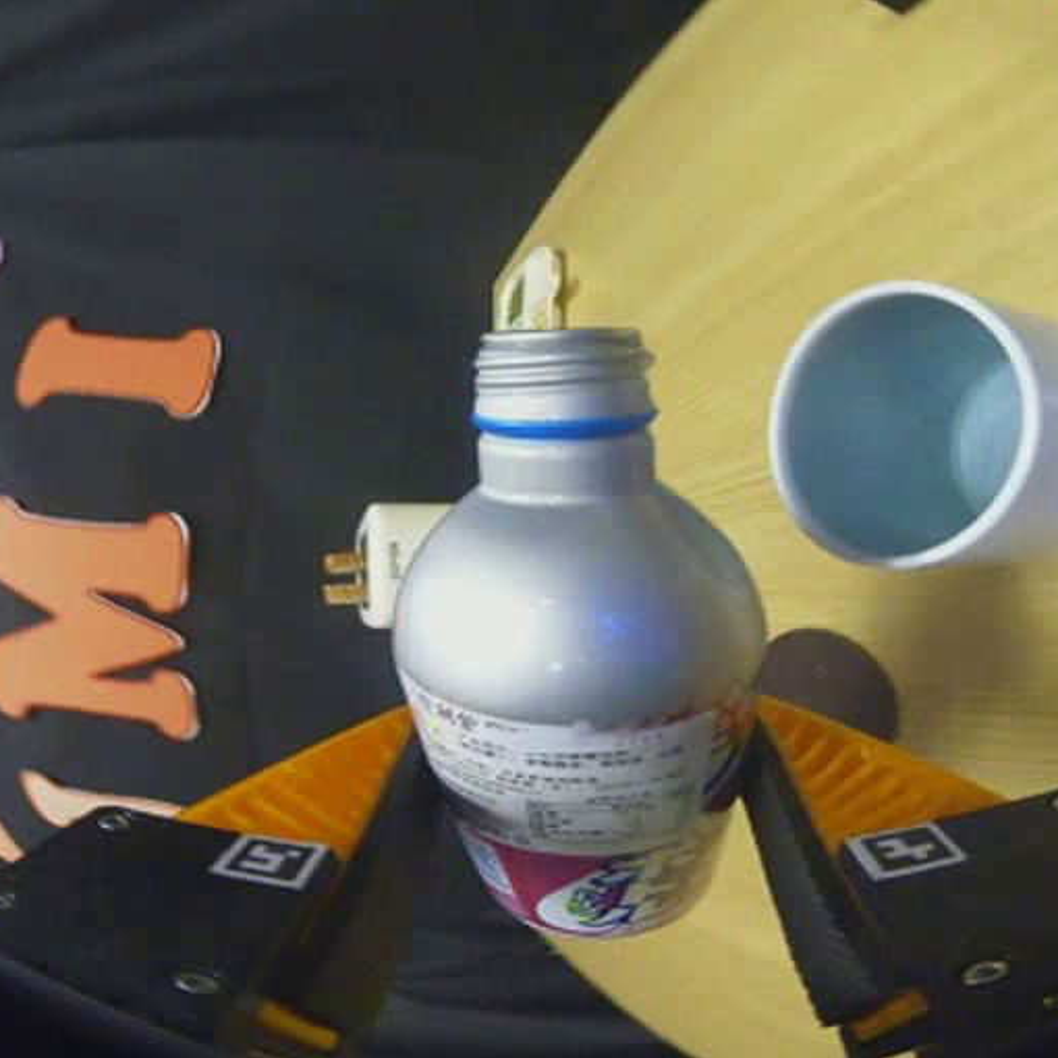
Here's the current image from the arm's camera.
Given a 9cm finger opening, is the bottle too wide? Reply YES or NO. NO
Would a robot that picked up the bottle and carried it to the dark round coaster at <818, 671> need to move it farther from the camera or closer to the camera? farther
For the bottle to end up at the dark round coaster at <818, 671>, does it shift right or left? right
